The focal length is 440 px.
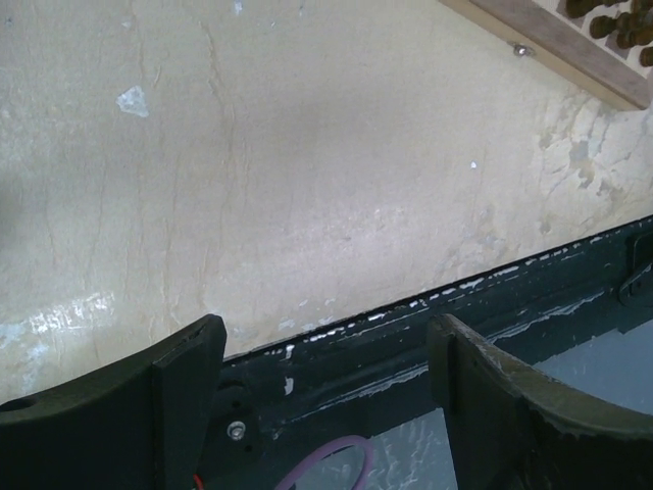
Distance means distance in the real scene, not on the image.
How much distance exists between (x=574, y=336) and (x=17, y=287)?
1.574ft

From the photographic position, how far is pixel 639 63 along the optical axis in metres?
0.364

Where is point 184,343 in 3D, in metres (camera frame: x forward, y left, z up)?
(0.113, 0.036, -0.025)

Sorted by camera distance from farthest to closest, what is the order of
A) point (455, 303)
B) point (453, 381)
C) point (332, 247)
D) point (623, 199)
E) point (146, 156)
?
1. point (623, 199)
2. point (455, 303)
3. point (332, 247)
4. point (146, 156)
5. point (453, 381)

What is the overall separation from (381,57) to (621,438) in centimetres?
30.5

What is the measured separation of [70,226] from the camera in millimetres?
269

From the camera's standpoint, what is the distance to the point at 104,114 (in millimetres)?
261

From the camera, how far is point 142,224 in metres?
0.282

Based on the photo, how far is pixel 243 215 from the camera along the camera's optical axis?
302mm

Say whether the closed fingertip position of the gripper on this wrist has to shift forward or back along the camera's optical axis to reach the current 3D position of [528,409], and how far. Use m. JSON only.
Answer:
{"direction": "back", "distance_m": 0.078}

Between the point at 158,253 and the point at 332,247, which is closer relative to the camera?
the point at 158,253

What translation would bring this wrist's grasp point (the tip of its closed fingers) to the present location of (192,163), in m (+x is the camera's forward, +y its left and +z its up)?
(0.135, 0.086, 0.078)

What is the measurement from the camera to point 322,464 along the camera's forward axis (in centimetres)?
36.8

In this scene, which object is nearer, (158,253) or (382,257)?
(158,253)

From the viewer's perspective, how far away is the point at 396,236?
348 millimetres

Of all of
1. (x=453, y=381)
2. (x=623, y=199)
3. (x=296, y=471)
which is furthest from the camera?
(x=623, y=199)

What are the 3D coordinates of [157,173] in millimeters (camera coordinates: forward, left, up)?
(278, 104, 44)

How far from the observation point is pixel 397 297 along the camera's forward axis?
14.25 inches

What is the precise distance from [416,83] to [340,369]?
0.754ft

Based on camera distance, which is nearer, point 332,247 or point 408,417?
point 332,247

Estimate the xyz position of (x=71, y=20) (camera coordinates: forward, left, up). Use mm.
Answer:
(246, 137, 121)

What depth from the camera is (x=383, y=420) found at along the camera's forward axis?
1.234 feet

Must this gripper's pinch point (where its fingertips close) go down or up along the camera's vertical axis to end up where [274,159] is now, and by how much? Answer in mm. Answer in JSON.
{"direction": "up", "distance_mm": 84}

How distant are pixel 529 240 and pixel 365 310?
174 millimetres

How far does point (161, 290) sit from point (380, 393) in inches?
7.70

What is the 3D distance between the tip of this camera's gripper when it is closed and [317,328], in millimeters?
200

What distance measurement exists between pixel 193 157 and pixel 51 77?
0.273 feet
